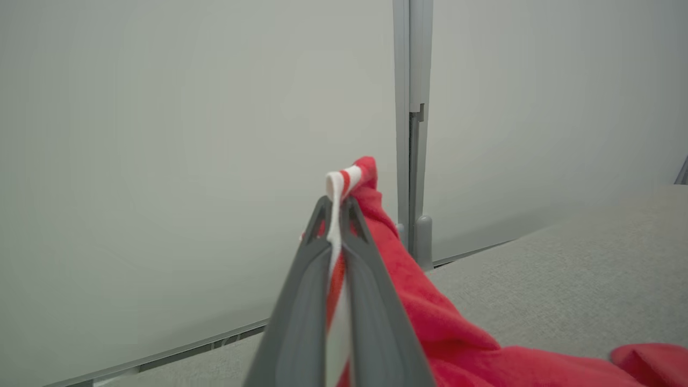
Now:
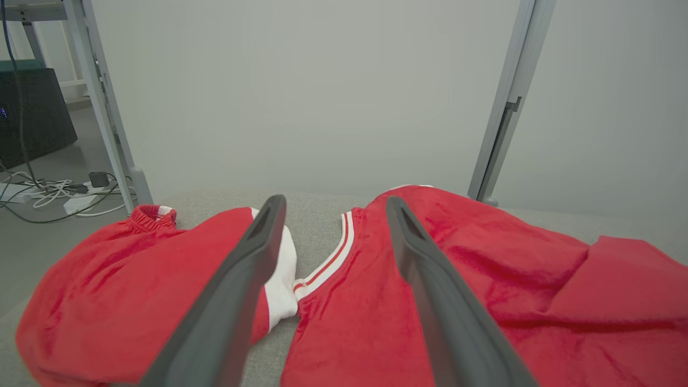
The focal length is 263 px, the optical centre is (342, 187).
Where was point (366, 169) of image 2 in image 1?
[271, 238]
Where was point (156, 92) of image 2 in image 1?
out of view
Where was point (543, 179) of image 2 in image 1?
[468, 179]
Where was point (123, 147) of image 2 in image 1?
out of view
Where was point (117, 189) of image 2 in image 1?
out of view
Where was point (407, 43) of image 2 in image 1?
[263, 71]
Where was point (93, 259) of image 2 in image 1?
out of view
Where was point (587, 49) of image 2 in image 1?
[479, 30]
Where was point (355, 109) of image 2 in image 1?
[224, 175]
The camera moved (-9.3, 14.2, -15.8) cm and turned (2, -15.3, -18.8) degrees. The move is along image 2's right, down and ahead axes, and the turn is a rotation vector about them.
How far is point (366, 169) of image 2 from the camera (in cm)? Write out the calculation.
Same point in image 1: (271, 238)
Lens distortion: small
With the camera's turn undone = (271, 238) rotated by (-2, 15.3, 18.8) degrees = (328, 232)
Disparity in y = 232 - 169 = 63 px
Pixels from centre = 232 - 187 = 45 px
Depth = (focal length · move down - pixels from centre · move ahead) / disparity = (263 · 14.2 - 45 · (-15.8)) / 63 = (3734.6 - (-711)) / 63 = 4445.6 / 63 = 70.6 cm
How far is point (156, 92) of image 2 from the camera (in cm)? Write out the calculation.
Same point in image 1: out of view, so can't triangulate
Estimated depth ≈ 67.3 cm
